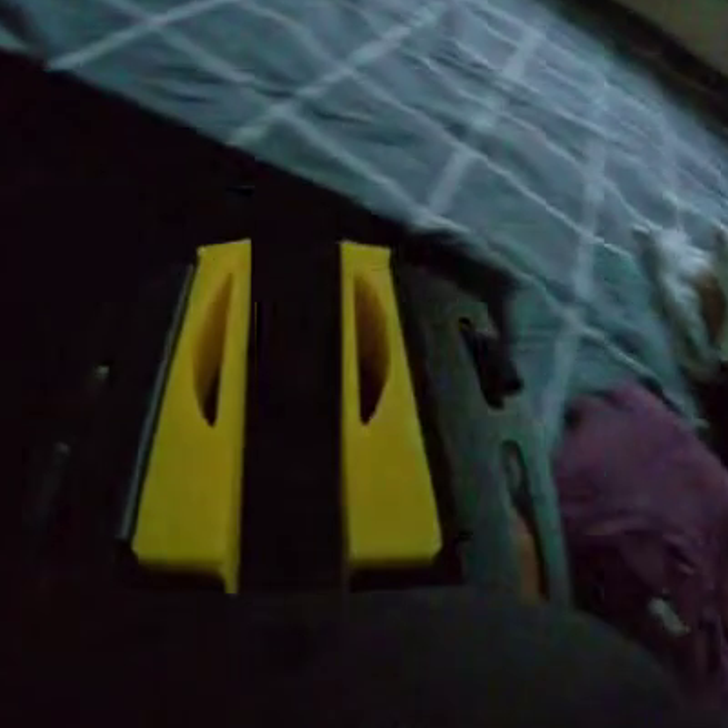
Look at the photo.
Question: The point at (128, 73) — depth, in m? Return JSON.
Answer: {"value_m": 0.491}

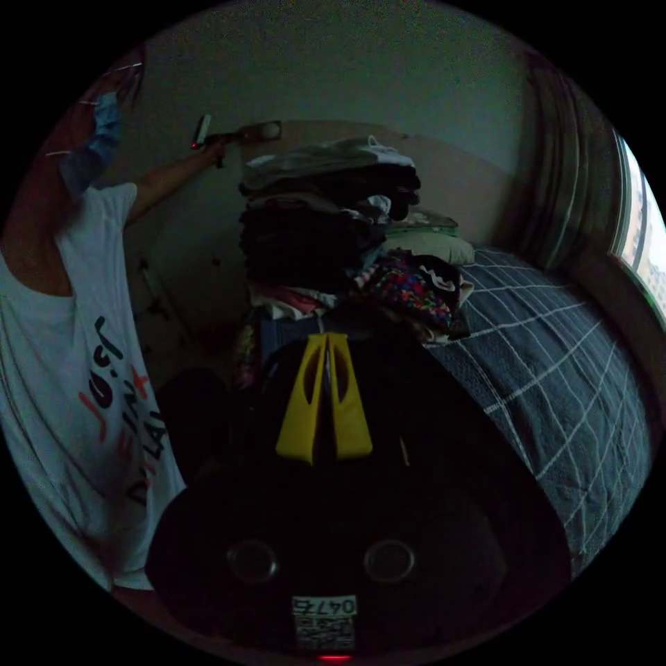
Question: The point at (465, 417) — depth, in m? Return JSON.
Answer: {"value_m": 0.335}

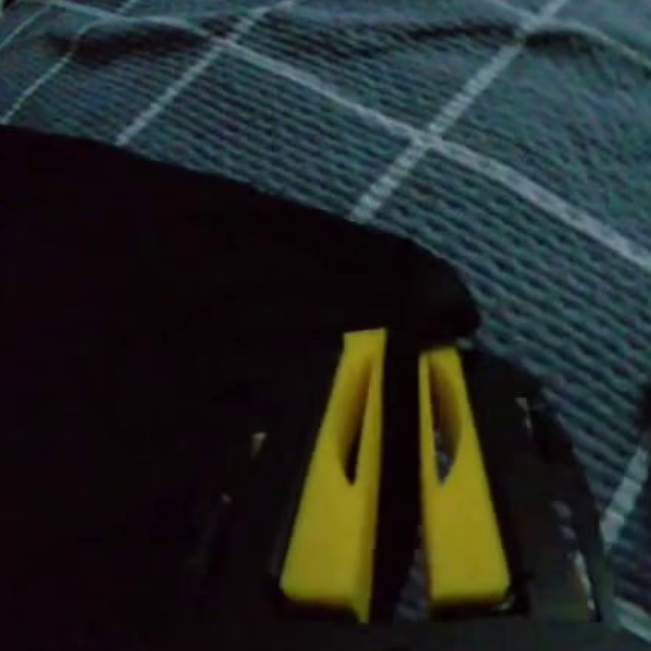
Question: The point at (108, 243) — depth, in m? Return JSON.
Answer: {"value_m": 0.302}

